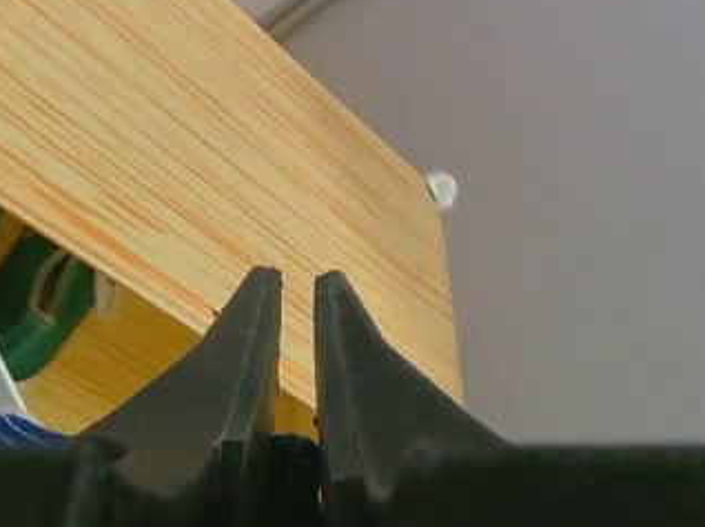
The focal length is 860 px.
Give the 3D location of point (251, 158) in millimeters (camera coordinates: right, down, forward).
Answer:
(-65, -68, 552)

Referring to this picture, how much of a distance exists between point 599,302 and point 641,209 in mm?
96

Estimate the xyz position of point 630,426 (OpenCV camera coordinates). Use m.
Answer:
(0.256, 0.149, 0.822)

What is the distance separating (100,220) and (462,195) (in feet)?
1.771

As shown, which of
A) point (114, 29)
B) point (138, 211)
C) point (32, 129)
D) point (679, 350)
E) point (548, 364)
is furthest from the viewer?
point (548, 364)

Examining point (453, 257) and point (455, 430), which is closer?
point (455, 430)

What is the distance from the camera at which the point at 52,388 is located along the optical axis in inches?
21.98

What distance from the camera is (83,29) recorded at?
46.9cm

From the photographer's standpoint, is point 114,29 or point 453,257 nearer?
point 114,29

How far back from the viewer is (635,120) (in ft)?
2.636

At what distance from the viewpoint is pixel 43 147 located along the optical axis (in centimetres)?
40.5

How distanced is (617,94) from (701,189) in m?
0.117

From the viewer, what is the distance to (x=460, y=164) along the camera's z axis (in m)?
0.899

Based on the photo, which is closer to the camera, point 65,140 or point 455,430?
point 455,430

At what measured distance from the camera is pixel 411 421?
85 millimetres

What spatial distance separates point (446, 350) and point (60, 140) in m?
0.336

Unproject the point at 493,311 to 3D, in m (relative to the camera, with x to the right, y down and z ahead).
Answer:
(0.141, 0.046, 0.886)

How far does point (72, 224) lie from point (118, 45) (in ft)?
0.462

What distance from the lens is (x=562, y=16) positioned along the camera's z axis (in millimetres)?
835

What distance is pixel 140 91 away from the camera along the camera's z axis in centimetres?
48.8

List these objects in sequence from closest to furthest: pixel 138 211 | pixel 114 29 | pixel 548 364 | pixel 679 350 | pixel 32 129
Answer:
pixel 32 129, pixel 138 211, pixel 114 29, pixel 679 350, pixel 548 364

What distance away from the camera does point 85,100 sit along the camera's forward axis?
44.4 cm

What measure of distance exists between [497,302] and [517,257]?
0.050m
